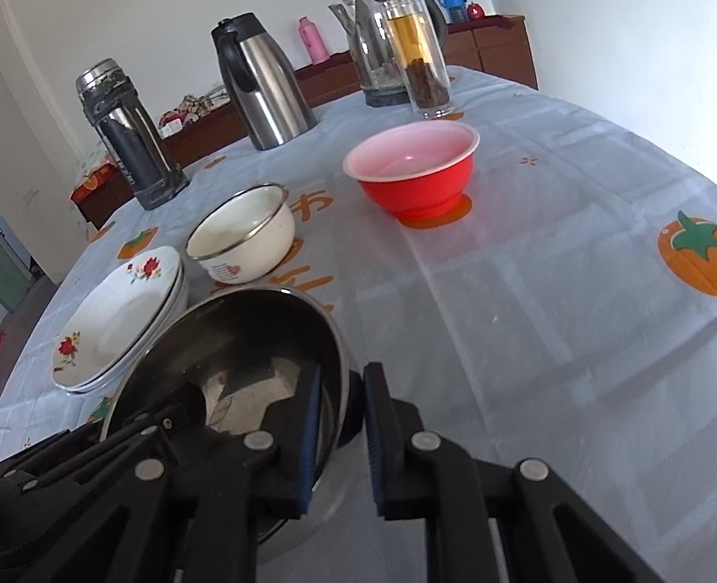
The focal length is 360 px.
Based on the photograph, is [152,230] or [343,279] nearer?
[343,279]

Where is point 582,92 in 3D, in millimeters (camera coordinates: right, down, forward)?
(1363, -1171, 1565)

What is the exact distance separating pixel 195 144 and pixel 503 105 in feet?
7.50

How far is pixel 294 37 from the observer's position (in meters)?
2.04

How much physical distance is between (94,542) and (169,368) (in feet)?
0.45

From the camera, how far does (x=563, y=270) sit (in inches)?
7.87

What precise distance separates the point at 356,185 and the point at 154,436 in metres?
0.32

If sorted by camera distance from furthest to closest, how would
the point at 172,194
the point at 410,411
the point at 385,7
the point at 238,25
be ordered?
1. the point at 172,194
2. the point at 238,25
3. the point at 385,7
4. the point at 410,411

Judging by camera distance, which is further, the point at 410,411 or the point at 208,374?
the point at 208,374

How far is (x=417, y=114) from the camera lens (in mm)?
472

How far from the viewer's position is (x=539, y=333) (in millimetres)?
176

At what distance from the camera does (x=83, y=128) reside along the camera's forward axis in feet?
7.04

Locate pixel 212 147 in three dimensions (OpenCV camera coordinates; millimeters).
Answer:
(-998, -990, 2160)

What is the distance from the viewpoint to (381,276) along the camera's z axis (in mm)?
252

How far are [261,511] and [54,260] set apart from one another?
14.538ft

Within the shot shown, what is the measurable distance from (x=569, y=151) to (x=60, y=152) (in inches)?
143.95

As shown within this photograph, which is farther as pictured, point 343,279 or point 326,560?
point 343,279

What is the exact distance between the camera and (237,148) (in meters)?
0.71

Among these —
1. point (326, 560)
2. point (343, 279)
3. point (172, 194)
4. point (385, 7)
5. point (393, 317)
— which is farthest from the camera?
point (172, 194)

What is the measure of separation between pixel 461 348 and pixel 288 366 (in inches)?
3.67

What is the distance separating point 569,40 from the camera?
4.638 feet

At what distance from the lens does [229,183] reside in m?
0.53

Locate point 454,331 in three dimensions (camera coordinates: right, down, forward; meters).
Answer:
(0.055, 0.023, 0.198)
